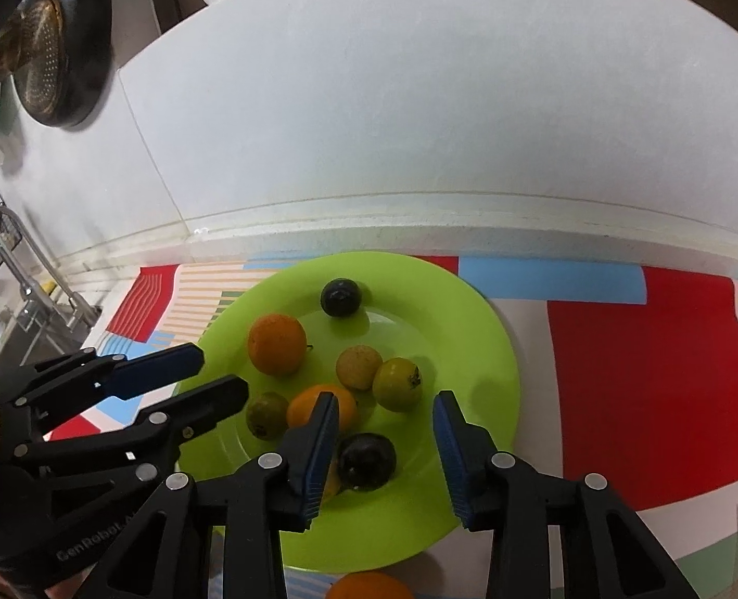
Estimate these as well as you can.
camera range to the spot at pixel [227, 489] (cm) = 6.4
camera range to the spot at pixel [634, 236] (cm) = 18.1
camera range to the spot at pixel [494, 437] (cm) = 13.8
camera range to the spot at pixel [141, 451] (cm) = 7.5
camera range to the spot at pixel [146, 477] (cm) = 6.3
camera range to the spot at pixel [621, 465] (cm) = 11.9
